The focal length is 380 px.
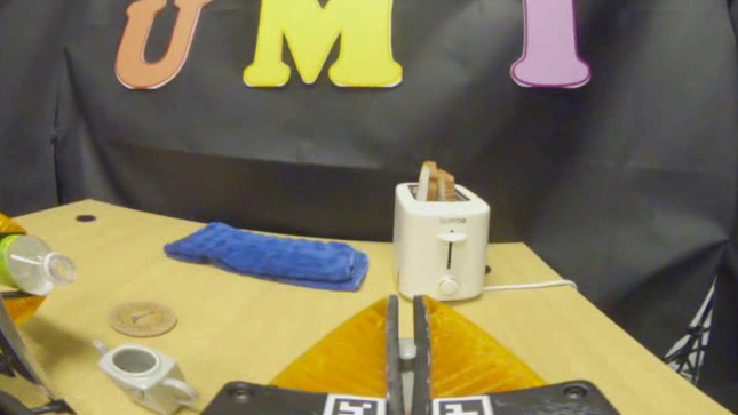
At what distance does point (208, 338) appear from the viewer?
390 millimetres

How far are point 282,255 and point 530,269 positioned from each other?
0.421 meters

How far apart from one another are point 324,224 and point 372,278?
202 mm

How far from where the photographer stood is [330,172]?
0.701 meters

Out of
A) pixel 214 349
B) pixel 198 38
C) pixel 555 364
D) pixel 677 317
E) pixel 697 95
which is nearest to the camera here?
pixel 555 364

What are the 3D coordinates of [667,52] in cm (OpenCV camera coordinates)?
(54.0, -28.9, 44.8)

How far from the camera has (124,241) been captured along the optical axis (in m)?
0.629

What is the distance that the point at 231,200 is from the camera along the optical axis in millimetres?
764

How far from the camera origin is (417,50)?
0.616 m

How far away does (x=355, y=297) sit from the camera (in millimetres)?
530

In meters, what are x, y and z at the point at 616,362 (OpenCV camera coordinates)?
(0.252, 0.211, 0.304)

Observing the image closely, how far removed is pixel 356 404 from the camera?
0.265 feet

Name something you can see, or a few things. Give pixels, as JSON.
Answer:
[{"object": "teapot", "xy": [142, 375]}, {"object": "tilted bottle", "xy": [22, 263]}]

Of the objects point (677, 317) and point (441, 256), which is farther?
point (677, 317)

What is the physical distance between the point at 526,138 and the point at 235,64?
618mm

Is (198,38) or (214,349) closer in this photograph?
(214,349)

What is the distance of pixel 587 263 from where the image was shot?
62.0 centimetres

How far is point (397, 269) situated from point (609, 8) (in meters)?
0.639
